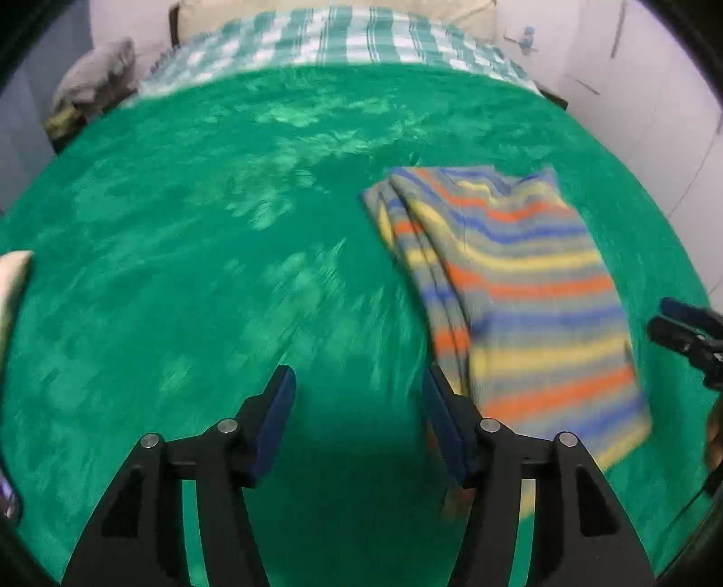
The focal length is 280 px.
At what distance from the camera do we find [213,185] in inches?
9.34

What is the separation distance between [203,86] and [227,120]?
0.39 meters

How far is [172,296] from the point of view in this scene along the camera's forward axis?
6.76 inches

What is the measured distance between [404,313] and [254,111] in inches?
15.70

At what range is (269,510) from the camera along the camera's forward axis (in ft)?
0.37

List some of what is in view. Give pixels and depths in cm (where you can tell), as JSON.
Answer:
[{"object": "striped garment", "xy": [511, 289], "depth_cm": 17.7}, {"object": "teal-and-white checked sheet", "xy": [343, 37]}]

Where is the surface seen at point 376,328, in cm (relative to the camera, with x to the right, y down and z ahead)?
(1.1, 1.8, 17.1)

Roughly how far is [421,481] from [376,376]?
0.219 feet

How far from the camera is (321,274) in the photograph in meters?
0.19

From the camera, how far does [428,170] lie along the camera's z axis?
0.24 metres

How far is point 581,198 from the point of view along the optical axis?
27.2cm

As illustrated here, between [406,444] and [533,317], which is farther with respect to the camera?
[533,317]

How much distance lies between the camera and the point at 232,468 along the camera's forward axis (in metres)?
0.06

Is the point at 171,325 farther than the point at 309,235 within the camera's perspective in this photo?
No

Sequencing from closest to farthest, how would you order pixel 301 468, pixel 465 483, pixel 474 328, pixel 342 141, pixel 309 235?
pixel 465 483 → pixel 301 468 → pixel 474 328 → pixel 309 235 → pixel 342 141

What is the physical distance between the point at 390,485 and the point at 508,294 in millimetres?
143

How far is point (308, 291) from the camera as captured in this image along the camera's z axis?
7.12 inches

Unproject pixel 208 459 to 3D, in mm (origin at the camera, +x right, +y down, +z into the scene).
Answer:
(-41, 43, 59)
